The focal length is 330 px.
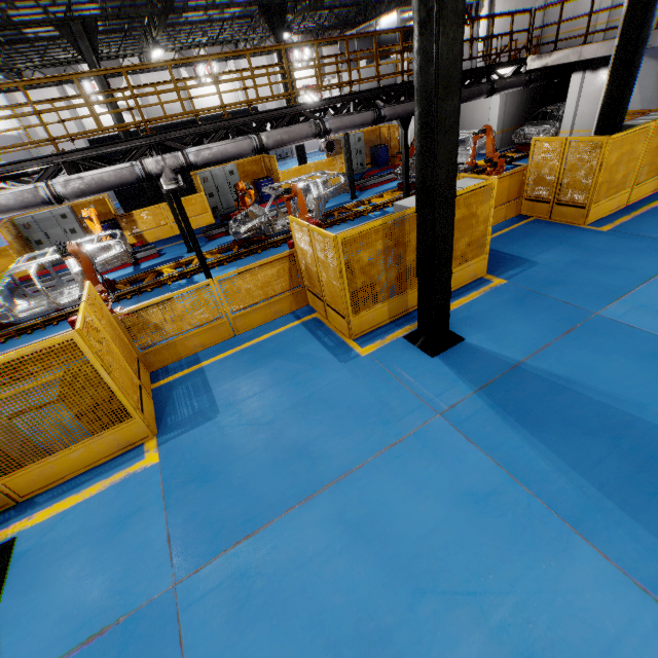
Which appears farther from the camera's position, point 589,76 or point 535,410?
point 589,76

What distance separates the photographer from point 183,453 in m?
5.22

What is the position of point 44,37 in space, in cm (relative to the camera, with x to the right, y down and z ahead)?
(-1473, -1510, 1705)

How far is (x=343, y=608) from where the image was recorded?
3.32 meters

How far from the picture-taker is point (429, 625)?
3105 mm

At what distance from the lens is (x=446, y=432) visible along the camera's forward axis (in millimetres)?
4750

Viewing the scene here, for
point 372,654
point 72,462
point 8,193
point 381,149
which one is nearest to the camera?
point 372,654

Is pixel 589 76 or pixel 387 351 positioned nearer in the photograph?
pixel 387 351

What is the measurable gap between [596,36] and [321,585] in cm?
2978

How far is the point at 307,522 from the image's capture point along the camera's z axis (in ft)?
13.3

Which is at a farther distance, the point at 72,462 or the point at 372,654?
the point at 72,462

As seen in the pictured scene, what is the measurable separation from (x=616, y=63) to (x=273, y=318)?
10390 mm

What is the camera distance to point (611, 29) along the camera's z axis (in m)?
10.4

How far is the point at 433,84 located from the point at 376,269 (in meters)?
3.05

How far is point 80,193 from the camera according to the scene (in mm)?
7598

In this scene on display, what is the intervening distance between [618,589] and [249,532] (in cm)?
383

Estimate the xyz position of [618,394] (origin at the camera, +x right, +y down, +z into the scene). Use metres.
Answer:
(4.21, 0.95, 4.79)

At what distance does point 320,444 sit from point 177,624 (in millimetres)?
2488

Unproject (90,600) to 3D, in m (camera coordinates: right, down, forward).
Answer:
(-2.71, 3.10, 3.75)

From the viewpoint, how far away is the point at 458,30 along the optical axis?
378 centimetres

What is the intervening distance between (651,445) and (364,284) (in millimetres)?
4919

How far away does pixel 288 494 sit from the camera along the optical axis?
4391 millimetres

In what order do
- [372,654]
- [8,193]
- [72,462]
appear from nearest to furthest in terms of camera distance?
[372,654] → [72,462] → [8,193]
